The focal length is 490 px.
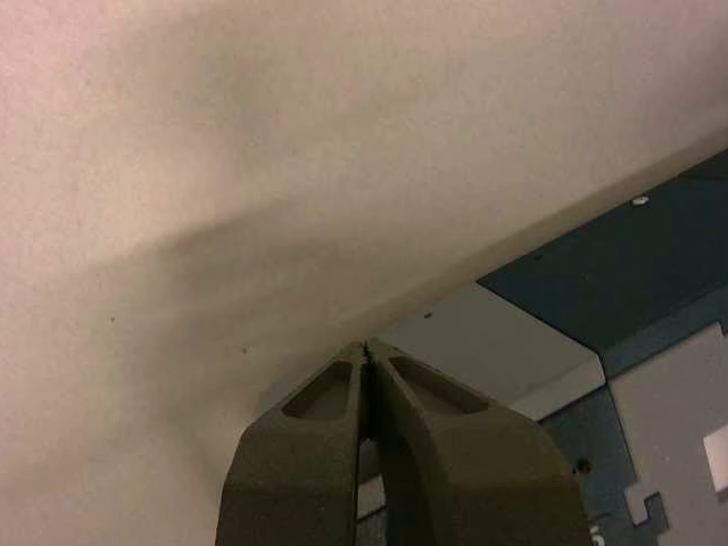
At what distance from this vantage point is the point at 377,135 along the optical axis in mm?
191

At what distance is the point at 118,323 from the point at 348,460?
14.2 cm

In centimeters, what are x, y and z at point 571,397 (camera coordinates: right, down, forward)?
(5.4, 3.3, 13.2)

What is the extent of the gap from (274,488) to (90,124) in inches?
5.95

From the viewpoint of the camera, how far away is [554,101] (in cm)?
20.5

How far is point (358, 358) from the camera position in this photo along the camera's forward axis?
0.124 meters

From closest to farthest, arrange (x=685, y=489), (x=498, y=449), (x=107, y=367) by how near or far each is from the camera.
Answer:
(x=498, y=449), (x=685, y=489), (x=107, y=367)

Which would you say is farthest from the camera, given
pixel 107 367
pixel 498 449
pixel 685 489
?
pixel 107 367

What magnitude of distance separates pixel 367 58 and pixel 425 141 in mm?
38

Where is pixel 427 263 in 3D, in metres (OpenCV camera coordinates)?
(0.026, -0.004, 0.209)

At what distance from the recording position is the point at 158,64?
16.6 cm

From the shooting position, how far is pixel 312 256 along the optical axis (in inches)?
7.72

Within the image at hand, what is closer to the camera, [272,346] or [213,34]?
[213,34]

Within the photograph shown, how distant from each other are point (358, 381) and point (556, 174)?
0.484 feet

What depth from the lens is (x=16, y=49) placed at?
0.154 m

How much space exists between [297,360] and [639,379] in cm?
12.3

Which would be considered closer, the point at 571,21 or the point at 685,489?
the point at 685,489

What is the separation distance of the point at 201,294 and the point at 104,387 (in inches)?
2.14

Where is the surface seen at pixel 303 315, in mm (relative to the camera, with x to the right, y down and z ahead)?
(-25, 18, 201)

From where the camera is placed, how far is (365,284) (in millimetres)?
204

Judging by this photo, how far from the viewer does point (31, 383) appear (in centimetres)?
18.0

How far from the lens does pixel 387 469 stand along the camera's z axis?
11.8 cm
